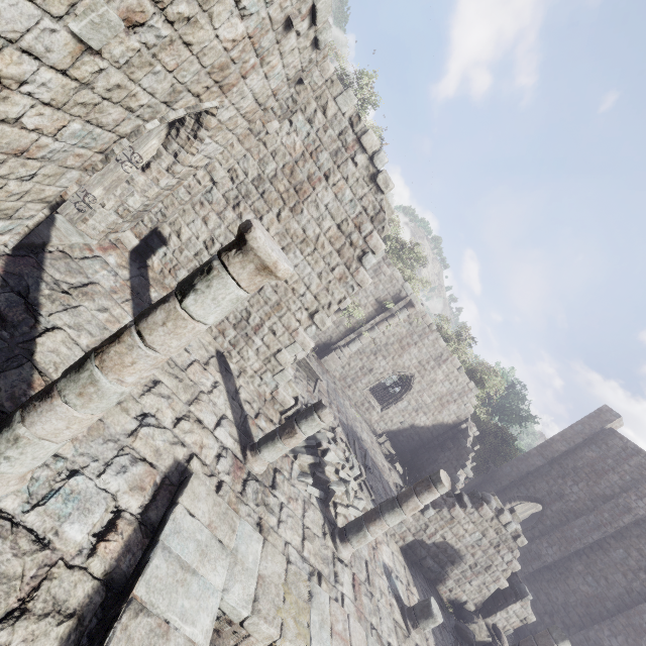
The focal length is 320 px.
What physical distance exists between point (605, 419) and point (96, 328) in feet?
101

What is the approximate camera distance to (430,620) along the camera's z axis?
887cm

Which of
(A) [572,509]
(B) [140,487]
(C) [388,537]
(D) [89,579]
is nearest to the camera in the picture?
(D) [89,579]

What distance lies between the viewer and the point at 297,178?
28.2ft

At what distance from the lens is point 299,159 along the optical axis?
8484 mm

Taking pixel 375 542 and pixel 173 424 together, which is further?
pixel 375 542

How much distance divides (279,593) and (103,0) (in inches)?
319

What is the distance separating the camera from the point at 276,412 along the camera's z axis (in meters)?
10.3

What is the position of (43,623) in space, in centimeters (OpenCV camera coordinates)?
(-271, 291, 313)

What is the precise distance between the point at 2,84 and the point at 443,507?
1449 cm

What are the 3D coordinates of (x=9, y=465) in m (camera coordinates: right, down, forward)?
(-3.13, 1.43, 3.23)

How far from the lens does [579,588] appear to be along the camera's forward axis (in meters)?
18.7

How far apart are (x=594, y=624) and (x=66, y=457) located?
26.8 meters

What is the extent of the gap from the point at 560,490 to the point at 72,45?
30.4 metres

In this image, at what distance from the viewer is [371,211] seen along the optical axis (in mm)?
8812

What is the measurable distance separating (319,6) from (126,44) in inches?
140

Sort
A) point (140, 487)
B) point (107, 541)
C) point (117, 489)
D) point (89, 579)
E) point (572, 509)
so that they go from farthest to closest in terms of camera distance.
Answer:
point (572, 509) > point (140, 487) > point (117, 489) > point (107, 541) > point (89, 579)

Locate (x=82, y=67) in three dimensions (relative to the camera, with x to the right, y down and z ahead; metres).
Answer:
(-2.69, -2.86, 3.61)

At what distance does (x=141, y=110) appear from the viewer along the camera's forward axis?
4.89 meters

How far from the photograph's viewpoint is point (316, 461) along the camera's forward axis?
9.50m

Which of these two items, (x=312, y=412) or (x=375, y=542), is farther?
(x=375, y=542)

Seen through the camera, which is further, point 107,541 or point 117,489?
point 117,489

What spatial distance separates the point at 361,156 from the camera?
8484 millimetres
